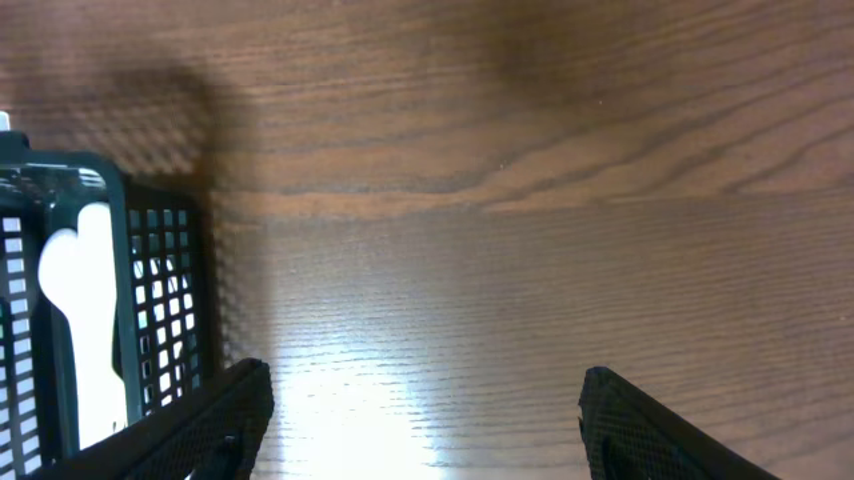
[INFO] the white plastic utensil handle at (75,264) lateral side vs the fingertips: left
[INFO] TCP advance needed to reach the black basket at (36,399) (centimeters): 12.6
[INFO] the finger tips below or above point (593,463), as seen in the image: above
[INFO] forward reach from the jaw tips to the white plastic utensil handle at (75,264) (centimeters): 16.1
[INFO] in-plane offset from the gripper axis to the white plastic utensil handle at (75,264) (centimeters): left 21.6 / down 5.4
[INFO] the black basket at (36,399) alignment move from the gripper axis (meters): left 0.239 / down 0.129
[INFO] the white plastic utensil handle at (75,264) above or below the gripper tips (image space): above
